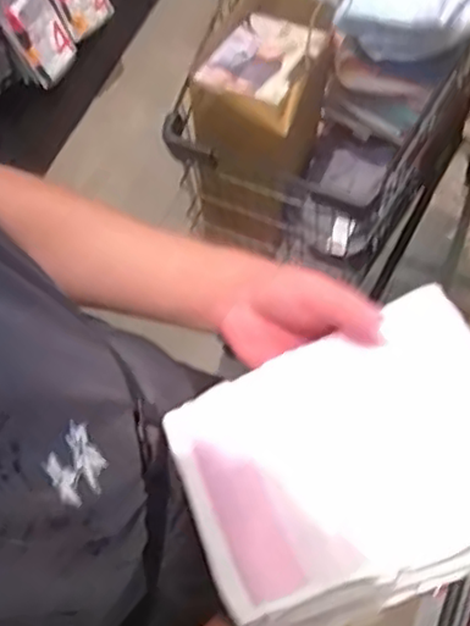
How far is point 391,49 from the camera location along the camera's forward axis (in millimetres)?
1008

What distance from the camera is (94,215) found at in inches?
19.78

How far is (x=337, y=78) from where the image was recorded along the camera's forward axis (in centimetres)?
115.0

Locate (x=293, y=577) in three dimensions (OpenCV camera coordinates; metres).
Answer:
(0.032, 0.144, 0.372)

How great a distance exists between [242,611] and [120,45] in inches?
79.77

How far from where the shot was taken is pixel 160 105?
2.15 meters

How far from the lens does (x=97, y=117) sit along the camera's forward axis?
215.0 centimetres

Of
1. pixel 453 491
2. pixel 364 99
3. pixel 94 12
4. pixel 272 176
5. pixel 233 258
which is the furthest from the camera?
pixel 94 12

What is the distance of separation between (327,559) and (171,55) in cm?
196.7

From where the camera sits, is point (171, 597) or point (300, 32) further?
point (300, 32)

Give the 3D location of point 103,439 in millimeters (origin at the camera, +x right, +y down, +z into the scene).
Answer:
(-71, 69, 377)

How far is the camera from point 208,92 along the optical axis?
3.219 feet

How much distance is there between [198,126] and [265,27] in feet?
0.67

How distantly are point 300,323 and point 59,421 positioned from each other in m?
0.18

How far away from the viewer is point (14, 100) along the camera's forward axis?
5.641 feet

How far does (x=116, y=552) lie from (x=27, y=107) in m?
1.58

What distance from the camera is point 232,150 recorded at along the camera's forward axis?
96.1 cm

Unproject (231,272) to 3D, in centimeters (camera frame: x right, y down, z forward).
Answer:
(-0.3, -2.8, 49.3)

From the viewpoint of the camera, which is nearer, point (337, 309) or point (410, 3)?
point (337, 309)

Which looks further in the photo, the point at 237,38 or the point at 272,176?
the point at 237,38

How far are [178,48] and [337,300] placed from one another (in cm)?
185.0

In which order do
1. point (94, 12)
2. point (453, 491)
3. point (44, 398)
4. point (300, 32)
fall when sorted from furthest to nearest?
1. point (94, 12)
2. point (300, 32)
3. point (453, 491)
4. point (44, 398)

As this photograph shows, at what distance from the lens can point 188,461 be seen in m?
0.43
